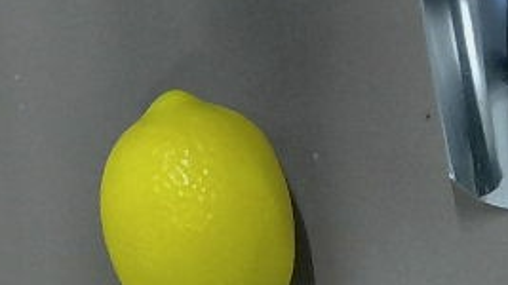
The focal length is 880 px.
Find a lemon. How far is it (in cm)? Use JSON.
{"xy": [196, 209], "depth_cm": 28.3}
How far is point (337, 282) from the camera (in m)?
0.340
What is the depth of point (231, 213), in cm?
28.6
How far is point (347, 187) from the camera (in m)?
0.341
